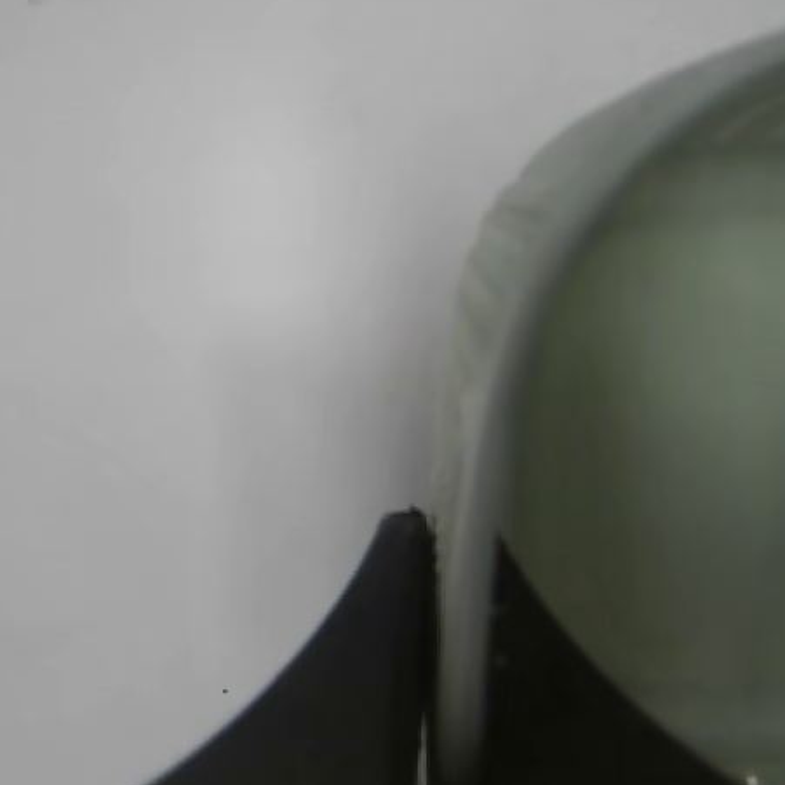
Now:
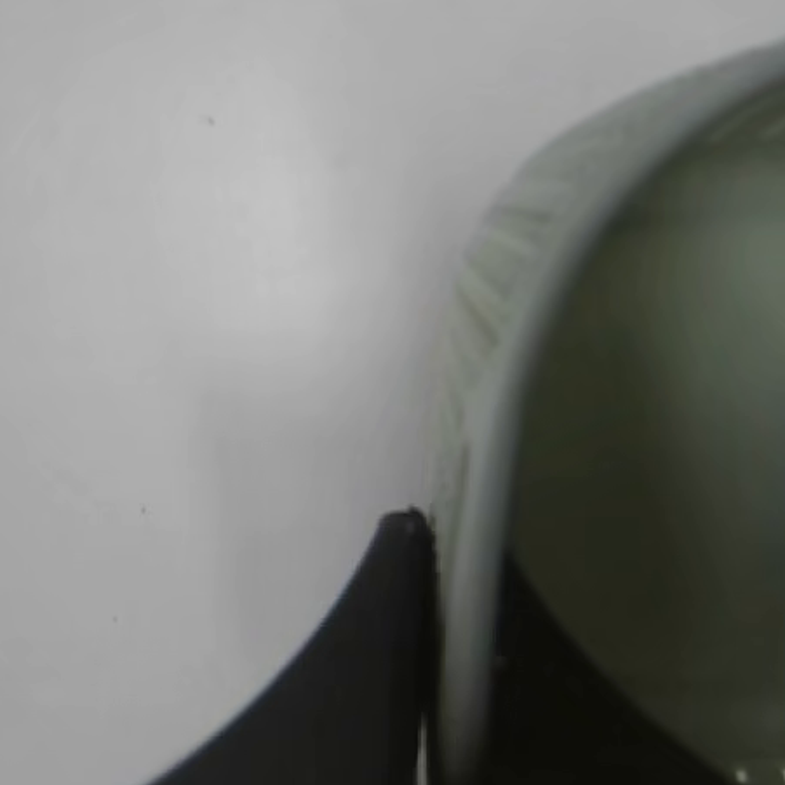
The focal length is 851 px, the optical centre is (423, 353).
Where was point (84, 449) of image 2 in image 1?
[207, 349]
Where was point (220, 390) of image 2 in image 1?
[324, 309]
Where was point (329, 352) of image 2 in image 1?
[417, 284]
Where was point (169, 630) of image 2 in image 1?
[264, 507]
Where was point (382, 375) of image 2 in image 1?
[458, 307]
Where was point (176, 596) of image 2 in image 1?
[272, 478]
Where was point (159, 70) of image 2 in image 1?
[300, 40]
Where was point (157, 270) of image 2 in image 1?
[282, 205]
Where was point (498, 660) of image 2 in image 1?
on the gripper
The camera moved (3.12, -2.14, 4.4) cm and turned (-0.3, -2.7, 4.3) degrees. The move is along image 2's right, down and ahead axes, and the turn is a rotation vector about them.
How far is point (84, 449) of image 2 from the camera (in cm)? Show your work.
Same point in image 1: (207, 349)
Lens distortion: small
With the camera's turn undone = (207, 349) rotated by (0.3, 2.7, -4.3) degrees = (249, 359)
Shift in x = 249 − 84 = 165 px
Pixels from centre = 249 − 423 = -174 px
Depth = (focal length × move right − pixels from centre × move ahead) ÷ shift = (851 × 3.12 − (-174) × 4.4) ÷ 165 = (2655.12 − (-765.6)) ÷ 165 = 3420.72 ÷ 165 = 20.7 cm
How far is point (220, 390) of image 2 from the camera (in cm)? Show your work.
Same point in image 1: (324, 309)
Lens distortion: small
With the camera's turn undone = (324, 309) rotated by (0.3, 2.7, -4.3) degrees = (361, 311)
Shift in x = 361 − 220 = 141 px
Pixels from centre = 361 − 423 = -62 px
Depth = (focal length × move right − pixels from centre × move ahead) ÷ shift = (851 × 3.12 − (-62) × 4.4) ÷ 141 = (2655.12 − (-272.8)) ÷ 141 = 2927.92 ÷ 141 = 20.8 cm
